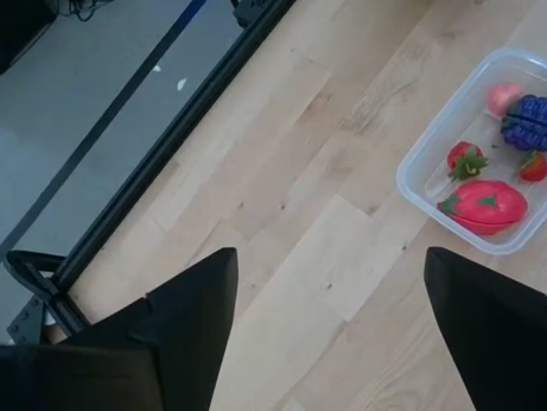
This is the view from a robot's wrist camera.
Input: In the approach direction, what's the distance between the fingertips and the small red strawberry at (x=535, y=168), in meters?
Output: 0.239
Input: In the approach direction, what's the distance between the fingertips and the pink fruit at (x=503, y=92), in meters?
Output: 0.282
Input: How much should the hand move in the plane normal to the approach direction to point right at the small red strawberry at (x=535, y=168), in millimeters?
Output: 203 to the right, then 35 down
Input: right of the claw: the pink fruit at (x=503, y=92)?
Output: Yes
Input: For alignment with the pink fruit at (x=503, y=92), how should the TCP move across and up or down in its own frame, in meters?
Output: 0.183 to the right, then 0.028 up
